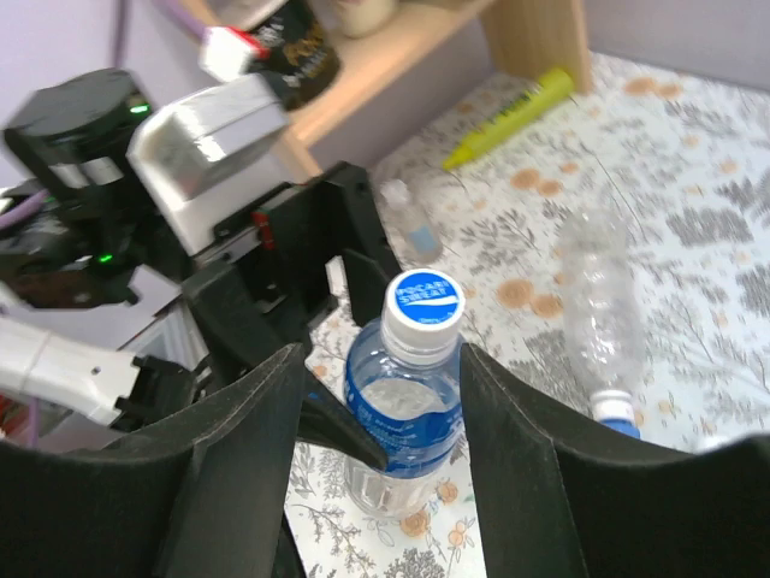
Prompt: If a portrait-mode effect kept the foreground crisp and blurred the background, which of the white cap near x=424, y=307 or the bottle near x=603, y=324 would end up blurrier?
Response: the bottle

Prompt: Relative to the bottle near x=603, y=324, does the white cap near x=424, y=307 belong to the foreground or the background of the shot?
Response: the foreground

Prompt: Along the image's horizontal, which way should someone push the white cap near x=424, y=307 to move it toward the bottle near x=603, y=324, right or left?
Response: right

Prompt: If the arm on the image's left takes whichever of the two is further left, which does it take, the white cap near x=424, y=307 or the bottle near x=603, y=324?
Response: the white cap

